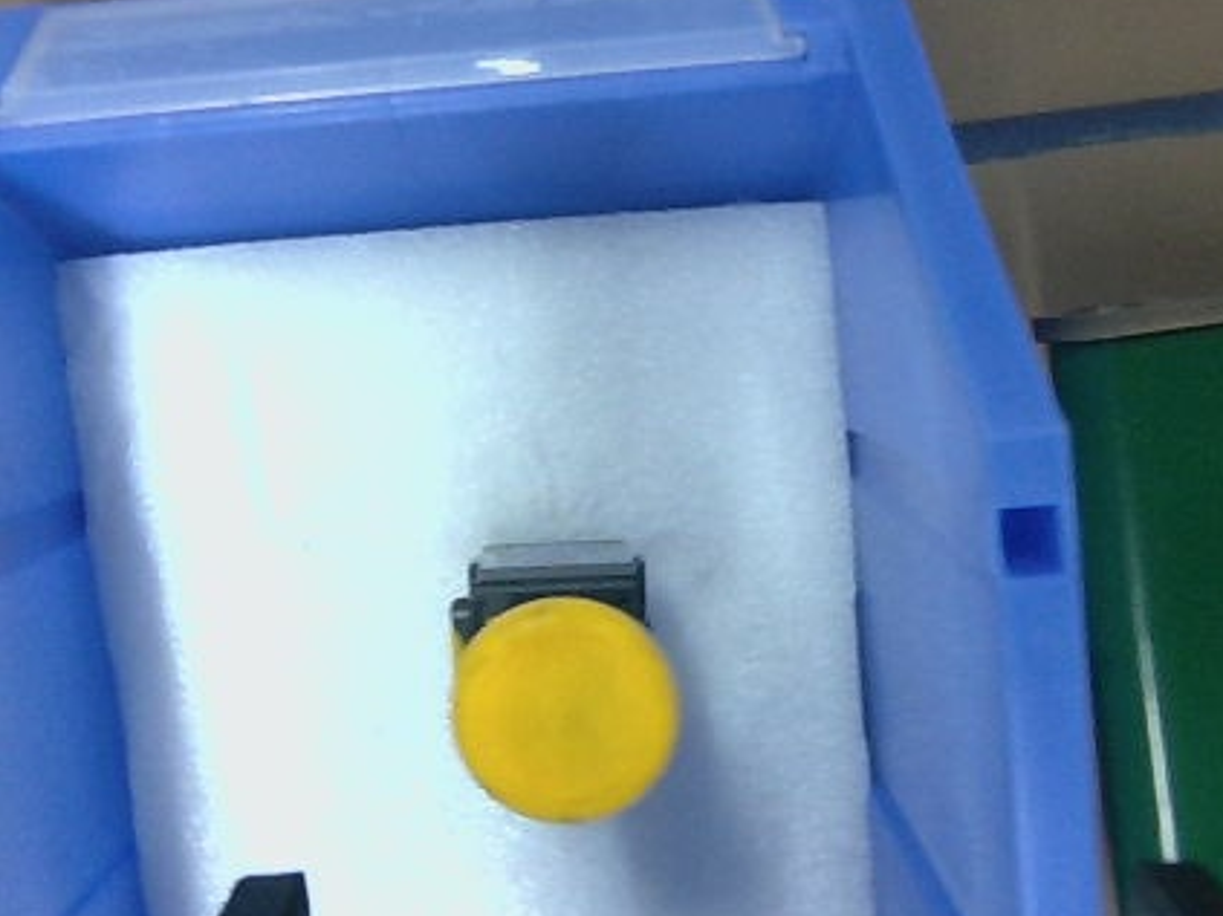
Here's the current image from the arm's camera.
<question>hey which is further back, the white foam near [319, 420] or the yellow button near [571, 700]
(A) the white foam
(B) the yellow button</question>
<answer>(A)</answer>
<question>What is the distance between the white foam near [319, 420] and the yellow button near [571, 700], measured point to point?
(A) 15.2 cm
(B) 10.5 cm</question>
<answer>(B)</answer>
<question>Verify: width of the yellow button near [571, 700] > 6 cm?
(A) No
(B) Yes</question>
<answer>(A)</answer>
